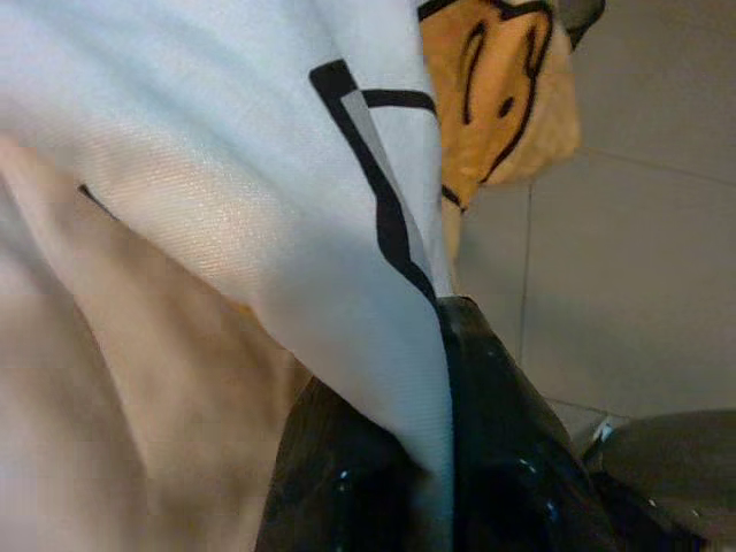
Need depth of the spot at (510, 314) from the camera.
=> Roughly 762mm.
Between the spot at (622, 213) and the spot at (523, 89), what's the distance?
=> Roughly 714mm.
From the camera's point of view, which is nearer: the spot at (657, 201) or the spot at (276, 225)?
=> The spot at (276, 225).
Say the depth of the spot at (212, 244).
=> Roughly 62mm.
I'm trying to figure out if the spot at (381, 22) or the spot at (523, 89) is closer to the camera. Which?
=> The spot at (381, 22).
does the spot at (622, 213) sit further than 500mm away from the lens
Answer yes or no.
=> Yes.
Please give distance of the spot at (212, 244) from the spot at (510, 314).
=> Roughly 744mm.
